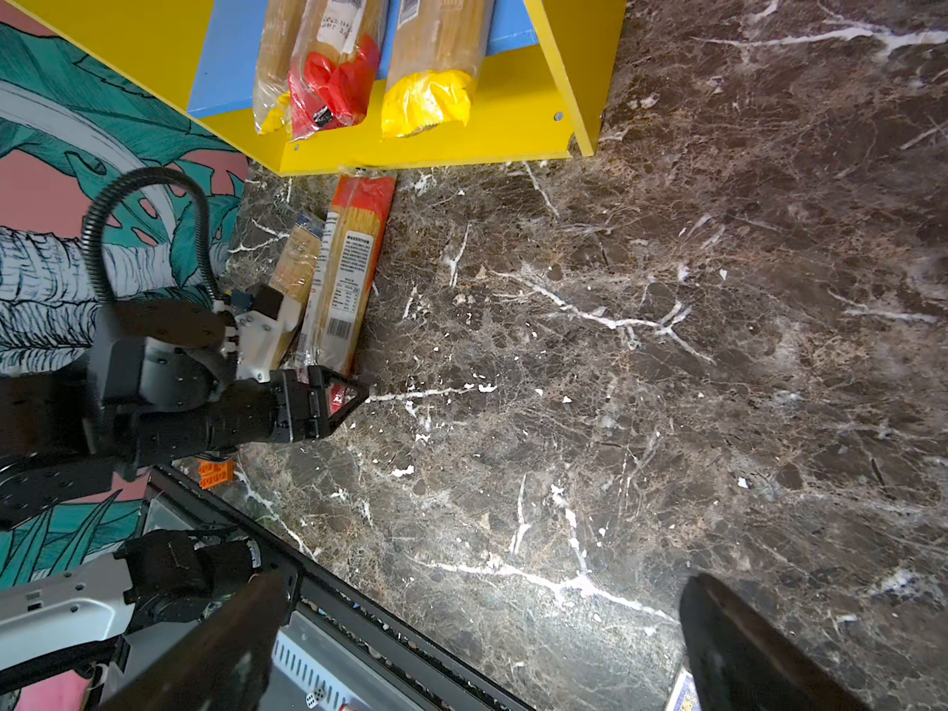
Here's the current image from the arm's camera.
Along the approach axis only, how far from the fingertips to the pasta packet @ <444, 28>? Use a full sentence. The pasta packet @ <444, 28> lies ahead of the gripper tips, along the gripper axis, by 11.3 in.
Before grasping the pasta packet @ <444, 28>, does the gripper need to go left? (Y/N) Y
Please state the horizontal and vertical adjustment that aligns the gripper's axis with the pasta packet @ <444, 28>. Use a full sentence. To center the pasta packet @ <444, 28> on the tool axis, the gripper moves 1.1 in left and 6.3 in up.
